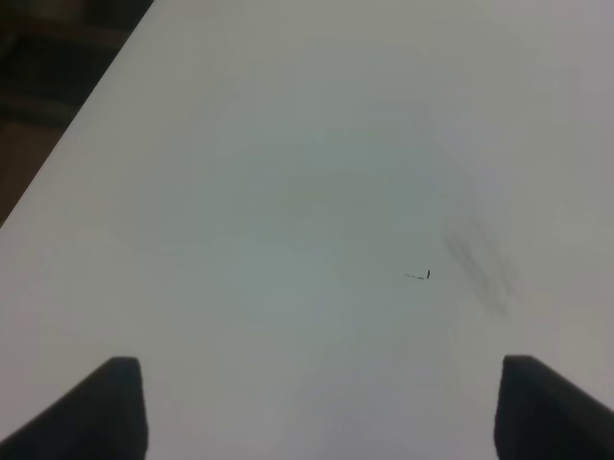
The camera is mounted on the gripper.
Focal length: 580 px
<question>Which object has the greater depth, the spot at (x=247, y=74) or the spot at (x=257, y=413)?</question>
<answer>spot at (x=247, y=74)</answer>
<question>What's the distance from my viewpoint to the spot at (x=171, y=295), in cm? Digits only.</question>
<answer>40.9</answer>
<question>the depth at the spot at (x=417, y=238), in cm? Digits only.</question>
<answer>43.4</answer>
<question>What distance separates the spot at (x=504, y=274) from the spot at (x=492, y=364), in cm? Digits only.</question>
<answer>6.9</answer>
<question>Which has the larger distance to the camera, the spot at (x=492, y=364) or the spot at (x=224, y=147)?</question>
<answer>spot at (x=224, y=147)</answer>
